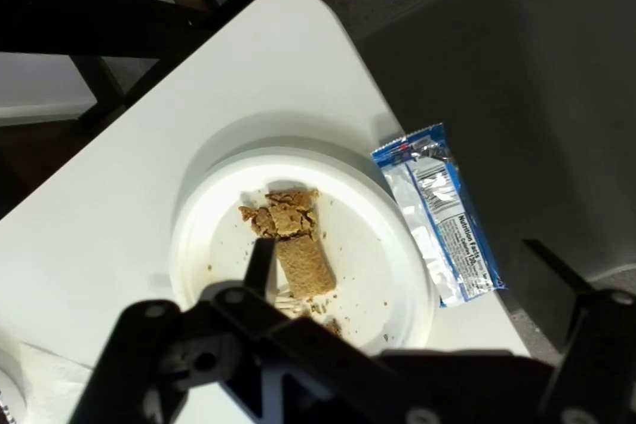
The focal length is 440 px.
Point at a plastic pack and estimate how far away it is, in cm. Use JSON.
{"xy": [416, 163], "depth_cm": 25.7}
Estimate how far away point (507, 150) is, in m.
0.564
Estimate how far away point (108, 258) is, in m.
0.426
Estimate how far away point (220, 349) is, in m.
0.114
